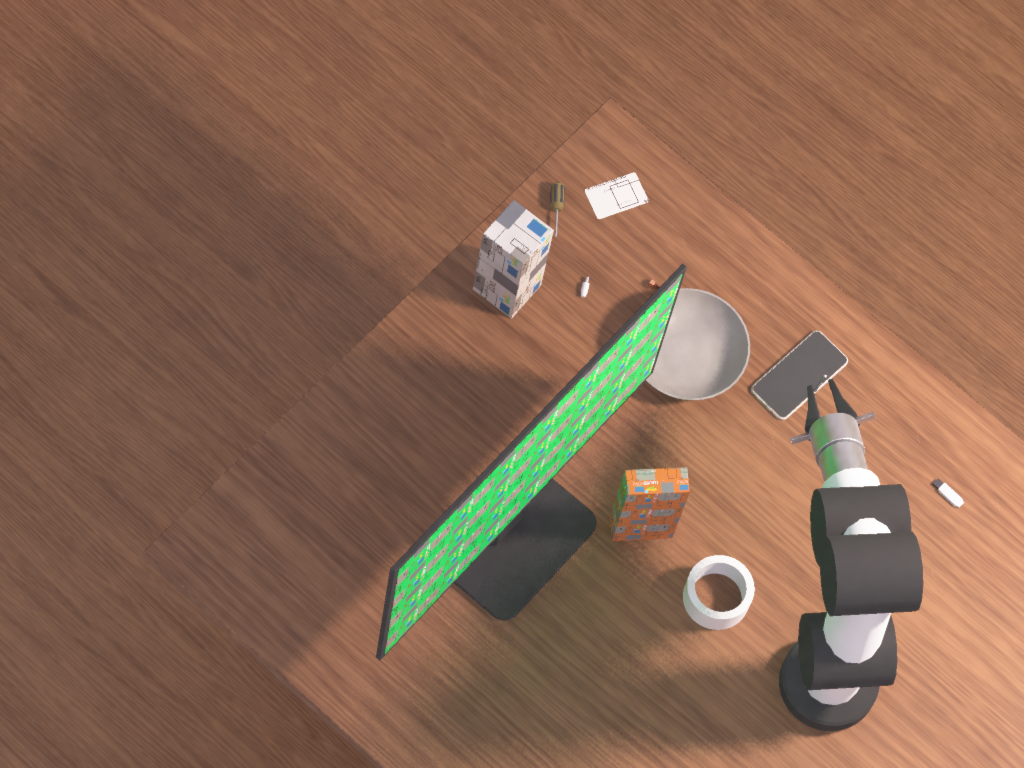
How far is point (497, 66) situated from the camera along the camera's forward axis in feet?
20.024

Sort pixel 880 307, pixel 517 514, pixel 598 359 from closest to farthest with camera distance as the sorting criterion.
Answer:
pixel 598 359
pixel 517 514
pixel 880 307

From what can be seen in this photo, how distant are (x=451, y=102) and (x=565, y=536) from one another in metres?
1.377

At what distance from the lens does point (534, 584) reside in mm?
4882

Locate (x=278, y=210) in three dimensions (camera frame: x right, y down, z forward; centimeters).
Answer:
(-41.4, -30.7, 595.3)

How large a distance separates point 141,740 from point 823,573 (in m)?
1.469

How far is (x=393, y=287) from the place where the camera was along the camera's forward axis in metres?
5.915

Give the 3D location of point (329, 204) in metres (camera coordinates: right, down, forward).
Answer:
(-0.324, -0.319, 5.967)

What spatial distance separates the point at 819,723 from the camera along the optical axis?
15.800 feet

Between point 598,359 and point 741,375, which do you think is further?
point 741,375

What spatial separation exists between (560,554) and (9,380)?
1.310 m

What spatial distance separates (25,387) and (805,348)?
4.811 feet

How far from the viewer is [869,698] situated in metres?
4.833

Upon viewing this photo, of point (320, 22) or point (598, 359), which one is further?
point (320, 22)

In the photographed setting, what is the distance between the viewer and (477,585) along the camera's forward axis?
4874 millimetres

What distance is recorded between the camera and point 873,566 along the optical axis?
449.4 cm

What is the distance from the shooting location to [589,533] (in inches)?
193.72

